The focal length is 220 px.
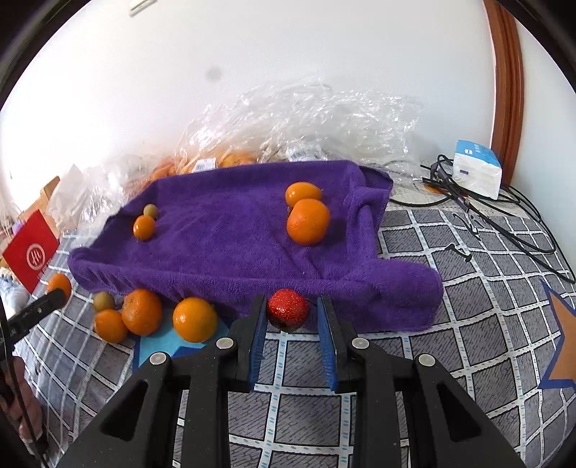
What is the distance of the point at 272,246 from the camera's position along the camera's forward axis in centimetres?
21.0

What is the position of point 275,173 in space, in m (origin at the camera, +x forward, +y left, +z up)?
(0.295, 0.023, 0.098)

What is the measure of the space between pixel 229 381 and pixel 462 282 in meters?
0.186

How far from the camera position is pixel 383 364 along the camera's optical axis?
6.3 cm

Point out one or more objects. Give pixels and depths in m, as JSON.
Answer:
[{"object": "strawberry", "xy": [288, 310], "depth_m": 0.105}, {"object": "purple towel", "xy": [234, 252], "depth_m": 0.211}]

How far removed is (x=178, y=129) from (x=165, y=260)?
0.373 meters

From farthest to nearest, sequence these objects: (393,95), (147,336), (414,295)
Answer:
(393,95), (147,336), (414,295)

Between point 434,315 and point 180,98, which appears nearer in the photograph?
point 434,315

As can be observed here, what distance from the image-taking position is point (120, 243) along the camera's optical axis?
0.794 ft

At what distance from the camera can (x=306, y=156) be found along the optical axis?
0.310m

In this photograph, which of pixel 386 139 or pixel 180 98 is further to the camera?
pixel 180 98

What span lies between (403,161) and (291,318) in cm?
32.6

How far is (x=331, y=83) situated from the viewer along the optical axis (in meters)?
0.334

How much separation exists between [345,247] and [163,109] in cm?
51.2

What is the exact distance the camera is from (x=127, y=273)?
15.9cm

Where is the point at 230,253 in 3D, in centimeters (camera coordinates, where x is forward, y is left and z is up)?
(21.1, 6.1, -0.8)

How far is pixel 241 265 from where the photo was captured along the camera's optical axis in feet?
0.646

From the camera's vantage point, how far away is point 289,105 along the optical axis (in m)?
0.344
